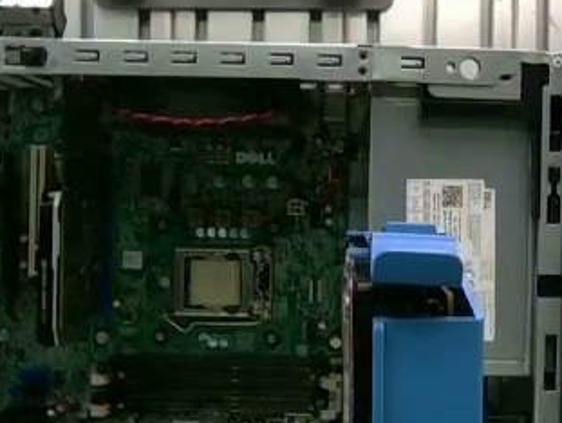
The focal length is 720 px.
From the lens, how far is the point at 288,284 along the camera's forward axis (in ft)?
1.58

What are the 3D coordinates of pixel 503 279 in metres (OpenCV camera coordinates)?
(0.106, 0.032, 0.332)

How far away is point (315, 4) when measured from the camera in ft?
1.61

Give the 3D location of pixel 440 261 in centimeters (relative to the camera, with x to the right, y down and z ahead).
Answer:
(2.9, 0.9, 12.8)

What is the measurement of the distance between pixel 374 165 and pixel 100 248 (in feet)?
0.71

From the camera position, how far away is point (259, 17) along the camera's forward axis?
19.59 inches

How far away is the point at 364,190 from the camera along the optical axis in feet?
1.57

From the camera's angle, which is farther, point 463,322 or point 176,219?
point 176,219

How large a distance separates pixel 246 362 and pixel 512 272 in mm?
212

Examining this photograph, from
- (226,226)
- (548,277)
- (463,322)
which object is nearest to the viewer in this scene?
(463,322)

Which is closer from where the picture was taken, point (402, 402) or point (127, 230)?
point (402, 402)

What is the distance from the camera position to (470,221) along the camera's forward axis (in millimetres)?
333

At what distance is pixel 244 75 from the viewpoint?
1.067 feet

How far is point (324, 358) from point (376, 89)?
0.701 feet

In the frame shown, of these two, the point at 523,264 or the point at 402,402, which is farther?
the point at 523,264

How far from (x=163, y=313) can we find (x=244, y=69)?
217 mm

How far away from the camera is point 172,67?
328 mm

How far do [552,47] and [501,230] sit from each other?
211 mm

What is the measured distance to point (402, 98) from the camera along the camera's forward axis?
0.34 m

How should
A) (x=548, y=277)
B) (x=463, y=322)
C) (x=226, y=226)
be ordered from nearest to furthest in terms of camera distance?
(x=463, y=322), (x=548, y=277), (x=226, y=226)

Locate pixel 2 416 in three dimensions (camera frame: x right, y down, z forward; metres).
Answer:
(-0.181, 0.134, 0.489)

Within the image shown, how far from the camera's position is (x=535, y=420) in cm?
32.4

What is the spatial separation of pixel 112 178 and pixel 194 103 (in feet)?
0.54
